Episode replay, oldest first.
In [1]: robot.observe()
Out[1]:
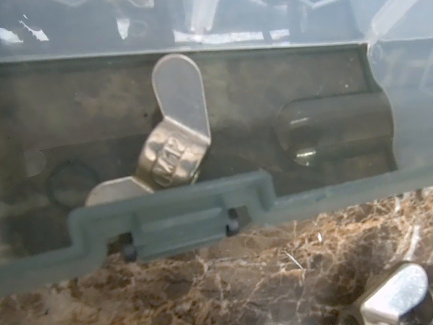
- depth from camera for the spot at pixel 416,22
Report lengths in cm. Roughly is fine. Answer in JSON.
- {"result_cm": 12}
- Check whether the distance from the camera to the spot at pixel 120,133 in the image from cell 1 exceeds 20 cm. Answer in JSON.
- {"result": false}
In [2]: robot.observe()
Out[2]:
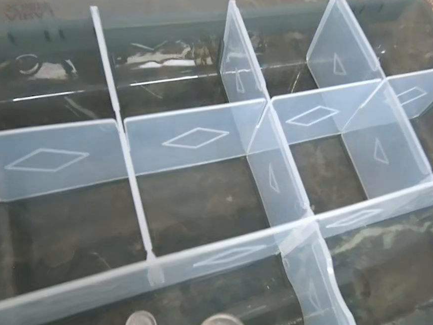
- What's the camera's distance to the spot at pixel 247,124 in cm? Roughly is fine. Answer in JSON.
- {"result_cm": 19}
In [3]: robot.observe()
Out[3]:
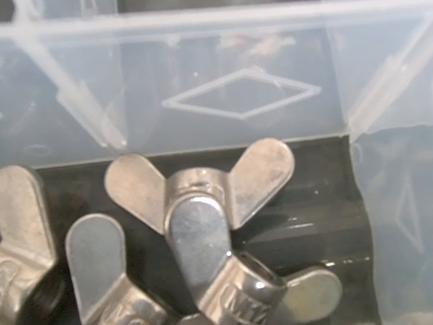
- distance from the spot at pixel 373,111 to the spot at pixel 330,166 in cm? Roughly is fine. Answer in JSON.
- {"result_cm": 3}
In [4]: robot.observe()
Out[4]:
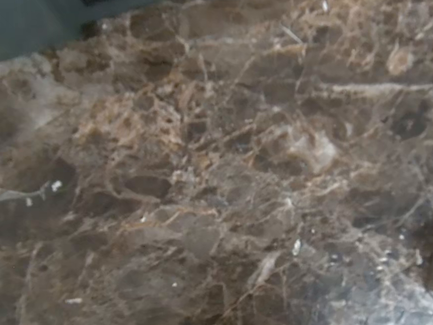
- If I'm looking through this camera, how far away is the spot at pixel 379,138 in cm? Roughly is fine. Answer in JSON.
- {"result_cm": 10}
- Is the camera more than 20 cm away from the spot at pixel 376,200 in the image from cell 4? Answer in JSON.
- {"result": false}
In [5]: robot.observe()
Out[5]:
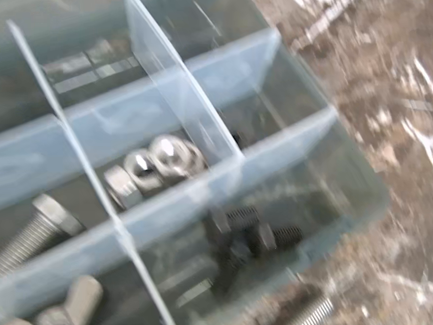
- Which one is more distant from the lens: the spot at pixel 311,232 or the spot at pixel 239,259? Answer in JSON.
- {"result": "spot at pixel 311,232"}
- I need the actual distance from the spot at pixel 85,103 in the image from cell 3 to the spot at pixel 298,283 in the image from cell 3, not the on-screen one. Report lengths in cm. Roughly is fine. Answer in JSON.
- {"result_cm": 7}
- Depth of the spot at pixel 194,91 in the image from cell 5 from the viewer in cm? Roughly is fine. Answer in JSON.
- {"result_cm": 21}
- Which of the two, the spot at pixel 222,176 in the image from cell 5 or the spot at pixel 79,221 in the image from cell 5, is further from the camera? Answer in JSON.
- {"result": "spot at pixel 79,221 in the image from cell 5"}
